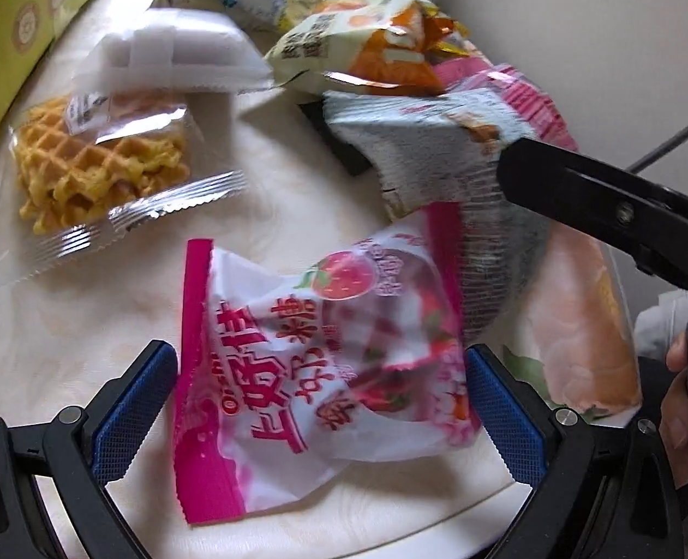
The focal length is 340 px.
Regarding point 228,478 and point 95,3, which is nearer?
point 228,478

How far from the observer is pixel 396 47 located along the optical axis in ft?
0.41

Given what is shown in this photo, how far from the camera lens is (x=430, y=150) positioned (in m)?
0.10

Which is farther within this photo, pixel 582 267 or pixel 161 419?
pixel 582 267

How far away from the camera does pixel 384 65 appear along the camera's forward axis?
129 mm

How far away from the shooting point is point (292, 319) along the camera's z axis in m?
0.09

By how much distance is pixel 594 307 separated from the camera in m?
0.19

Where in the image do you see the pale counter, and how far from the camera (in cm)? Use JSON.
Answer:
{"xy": [64, 329], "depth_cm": 9.2}

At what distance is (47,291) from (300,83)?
0.15m

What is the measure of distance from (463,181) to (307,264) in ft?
0.23

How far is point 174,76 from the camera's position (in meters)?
0.10

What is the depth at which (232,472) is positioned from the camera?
0.09 m

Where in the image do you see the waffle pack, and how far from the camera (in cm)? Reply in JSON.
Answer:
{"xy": [101, 171], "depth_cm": 9.4}

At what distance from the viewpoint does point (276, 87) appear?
155mm

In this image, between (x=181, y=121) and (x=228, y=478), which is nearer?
(x=228, y=478)

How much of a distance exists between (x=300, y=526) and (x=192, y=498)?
3.9 cm

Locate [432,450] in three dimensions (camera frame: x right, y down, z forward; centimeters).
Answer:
(2.7, 5.2, 9.0)

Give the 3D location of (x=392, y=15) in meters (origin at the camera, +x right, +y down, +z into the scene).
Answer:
(0.028, -0.132, 0.131)

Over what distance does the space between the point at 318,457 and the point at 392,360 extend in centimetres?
3.9
